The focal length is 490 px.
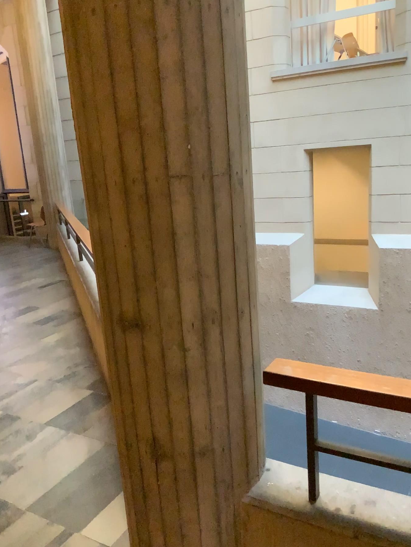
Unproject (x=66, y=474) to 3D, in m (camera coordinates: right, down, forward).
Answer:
(-0.72, 1.05, 2.56)

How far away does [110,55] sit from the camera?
1275mm

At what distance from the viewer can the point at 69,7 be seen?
51.7 inches

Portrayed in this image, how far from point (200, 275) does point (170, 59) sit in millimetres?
588

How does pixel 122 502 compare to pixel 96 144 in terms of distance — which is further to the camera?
pixel 122 502

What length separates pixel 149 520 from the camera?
167 centimetres

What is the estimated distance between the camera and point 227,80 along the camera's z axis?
1.37m

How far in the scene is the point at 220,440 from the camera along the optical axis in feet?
5.11

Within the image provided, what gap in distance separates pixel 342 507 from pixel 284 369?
0.48 meters

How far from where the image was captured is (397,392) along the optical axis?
4.41 ft

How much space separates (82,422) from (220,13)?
2.53m

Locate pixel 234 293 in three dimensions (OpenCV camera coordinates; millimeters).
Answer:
(89, 62, 1493)

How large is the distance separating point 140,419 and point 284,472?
567mm

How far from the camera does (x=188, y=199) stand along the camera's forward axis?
1.36m

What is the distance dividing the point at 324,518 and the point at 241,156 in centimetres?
115

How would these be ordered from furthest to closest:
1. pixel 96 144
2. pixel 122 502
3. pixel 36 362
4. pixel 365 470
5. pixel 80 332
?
pixel 80 332 → pixel 36 362 → pixel 122 502 → pixel 365 470 → pixel 96 144

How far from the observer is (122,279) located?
1440 millimetres

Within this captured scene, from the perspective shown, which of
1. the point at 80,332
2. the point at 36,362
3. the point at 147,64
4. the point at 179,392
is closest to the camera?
the point at 147,64

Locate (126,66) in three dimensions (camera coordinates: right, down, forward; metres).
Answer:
(-0.21, -0.54, 1.27)

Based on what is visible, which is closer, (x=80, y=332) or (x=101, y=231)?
(x=101, y=231)

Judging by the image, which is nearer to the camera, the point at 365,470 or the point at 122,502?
the point at 365,470

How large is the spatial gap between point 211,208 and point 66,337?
3.48m

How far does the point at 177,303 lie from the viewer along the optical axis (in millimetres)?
1416
